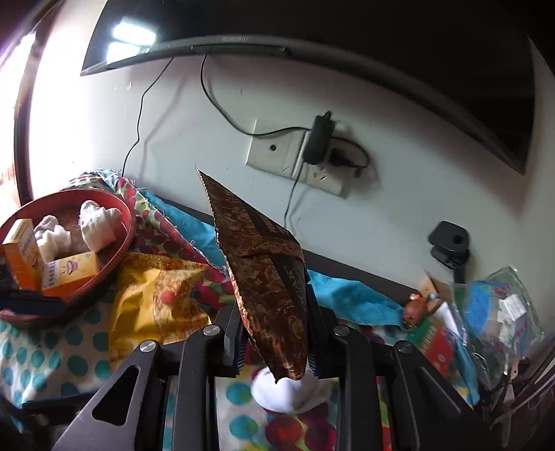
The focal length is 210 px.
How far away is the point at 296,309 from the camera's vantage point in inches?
3.11

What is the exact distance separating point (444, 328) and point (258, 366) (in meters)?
0.281

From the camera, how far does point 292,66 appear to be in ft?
0.865

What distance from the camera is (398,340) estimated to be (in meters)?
0.242

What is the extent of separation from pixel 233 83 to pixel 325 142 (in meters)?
0.200

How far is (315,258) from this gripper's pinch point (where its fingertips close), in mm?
264

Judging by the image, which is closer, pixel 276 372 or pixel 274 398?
pixel 276 372

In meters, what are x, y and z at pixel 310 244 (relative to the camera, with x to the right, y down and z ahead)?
(0.064, 0.017, 0.395)

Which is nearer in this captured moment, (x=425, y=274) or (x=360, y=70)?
(x=360, y=70)

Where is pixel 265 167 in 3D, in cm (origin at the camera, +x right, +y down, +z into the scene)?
(-2.0, -11.5, 34.8)

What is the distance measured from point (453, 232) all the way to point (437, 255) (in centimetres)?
5.6

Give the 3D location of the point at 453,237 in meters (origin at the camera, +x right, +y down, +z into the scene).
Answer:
(0.285, 0.003, 0.257)

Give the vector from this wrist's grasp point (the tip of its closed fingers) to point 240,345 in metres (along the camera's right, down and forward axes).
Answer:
(-0.015, 0.006, -0.055)

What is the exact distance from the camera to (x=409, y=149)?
276mm

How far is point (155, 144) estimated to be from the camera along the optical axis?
0.385m

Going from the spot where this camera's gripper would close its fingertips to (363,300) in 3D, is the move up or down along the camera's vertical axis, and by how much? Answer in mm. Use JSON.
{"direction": "down", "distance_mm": 61}

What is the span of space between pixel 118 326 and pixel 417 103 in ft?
1.595

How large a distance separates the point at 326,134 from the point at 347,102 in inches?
3.24

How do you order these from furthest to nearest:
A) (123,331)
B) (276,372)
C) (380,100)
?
(380,100)
(123,331)
(276,372)

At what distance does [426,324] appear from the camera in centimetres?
23.3

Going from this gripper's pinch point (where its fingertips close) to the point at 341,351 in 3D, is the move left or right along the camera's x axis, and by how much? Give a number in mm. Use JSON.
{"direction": "right", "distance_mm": 23}

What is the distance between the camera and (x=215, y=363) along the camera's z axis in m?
0.064

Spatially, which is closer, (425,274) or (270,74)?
(270,74)

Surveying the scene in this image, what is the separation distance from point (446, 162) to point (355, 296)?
27.6 centimetres

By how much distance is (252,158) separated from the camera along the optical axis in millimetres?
346

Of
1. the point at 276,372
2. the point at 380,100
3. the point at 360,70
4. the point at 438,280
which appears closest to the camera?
the point at 276,372

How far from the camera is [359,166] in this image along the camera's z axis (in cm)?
29.3
